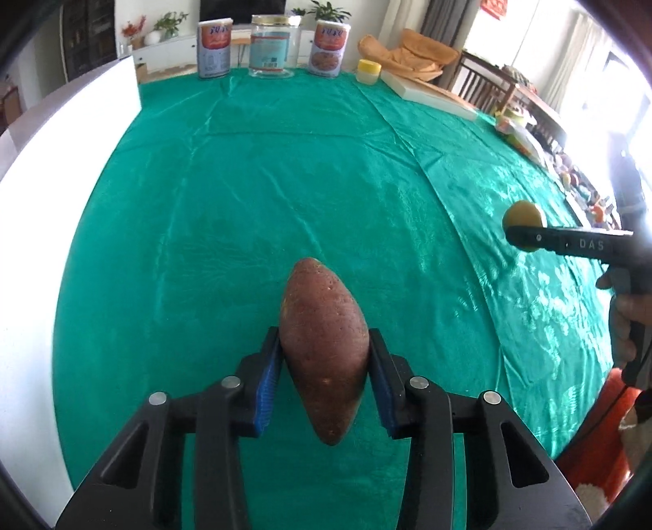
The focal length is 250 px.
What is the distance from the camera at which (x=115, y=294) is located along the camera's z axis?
12.2 cm

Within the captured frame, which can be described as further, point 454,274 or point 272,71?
point 272,71

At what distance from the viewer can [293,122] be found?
0.252 metres

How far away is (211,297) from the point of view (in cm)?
13.6

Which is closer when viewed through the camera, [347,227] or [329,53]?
[347,227]

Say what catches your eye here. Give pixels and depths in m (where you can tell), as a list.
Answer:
- glass jar (272, 45)
- sweet potato (324, 350): 0.092 m

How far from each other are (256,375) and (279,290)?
0.071m

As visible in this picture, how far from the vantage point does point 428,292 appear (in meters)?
0.165

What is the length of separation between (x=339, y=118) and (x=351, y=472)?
1.136 feet

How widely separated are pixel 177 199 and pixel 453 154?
339 mm

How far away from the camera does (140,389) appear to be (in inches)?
3.92

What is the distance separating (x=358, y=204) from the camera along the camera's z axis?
197mm

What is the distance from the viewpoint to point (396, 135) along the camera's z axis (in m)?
0.280

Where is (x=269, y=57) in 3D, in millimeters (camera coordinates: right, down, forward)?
(-89, -351, 298)

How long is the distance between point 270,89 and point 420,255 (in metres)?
0.326

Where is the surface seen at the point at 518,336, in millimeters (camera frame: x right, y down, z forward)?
(165, 57, 160)

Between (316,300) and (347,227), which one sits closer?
(316,300)

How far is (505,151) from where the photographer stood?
38.3 cm
